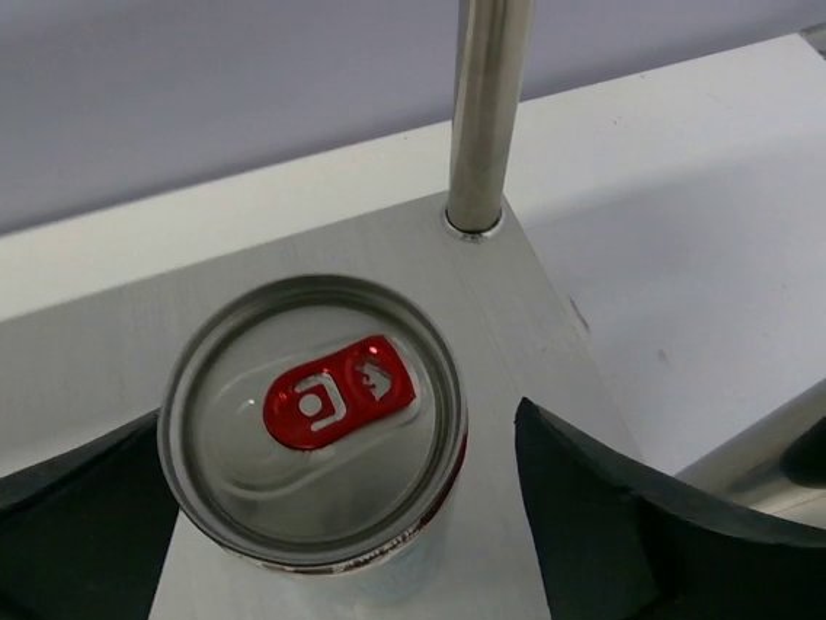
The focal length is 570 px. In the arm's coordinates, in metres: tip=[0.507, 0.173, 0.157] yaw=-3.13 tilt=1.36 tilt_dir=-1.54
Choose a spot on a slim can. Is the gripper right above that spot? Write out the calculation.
Slim can: pixel (314, 422)
Where the gripper would land: (352, 417)
Offset right in the image ≈ 0.002 m
Offset up in the image ≈ -0.021 m
Image right, in the arm's axes = (cos(yaw), sin(yaw)) = (cos(-3.13), sin(-3.13)) = (-1.000, -0.012)
Image up, in the arm's axes = (-sin(yaw), cos(yaw)) = (0.012, -1.000)
Move = offset right × image right + offset up × image up = 0.002 × (-1.000, -0.012) + (-0.021) × (0.012, -1.000) = (-0.002, 0.021) m
Goal = tip + move = (0.507, 0.173) + (-0.002, 0.021) = (0.505, 0.194) m
Length of the move = √((-0.002)² + 0.021²) = 0.021 m
Lined up (within 0.02 m)? 0.021 ≥ 0.02, so no
